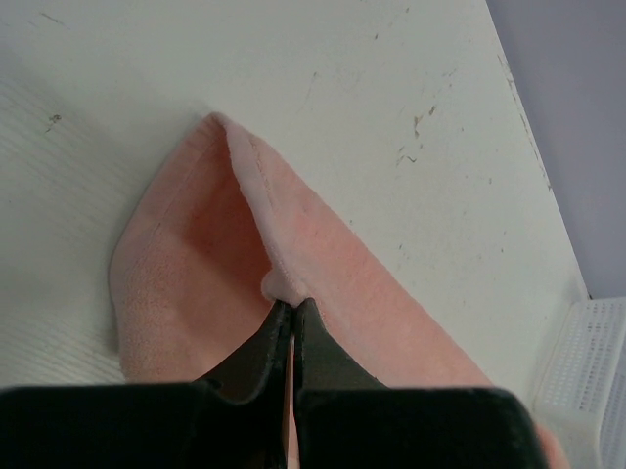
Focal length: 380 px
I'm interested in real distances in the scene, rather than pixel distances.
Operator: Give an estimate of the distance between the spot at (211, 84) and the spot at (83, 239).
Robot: Roughly 12.2 cm.
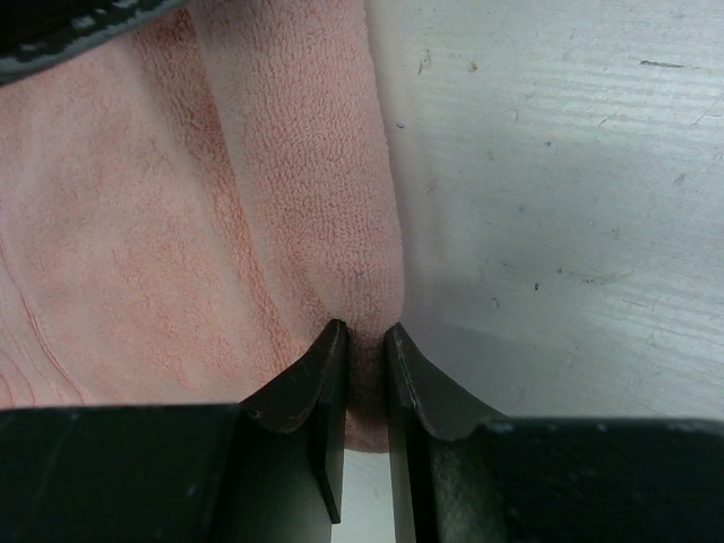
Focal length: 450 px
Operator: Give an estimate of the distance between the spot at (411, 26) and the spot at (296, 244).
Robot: Roughly 7.5 cm.
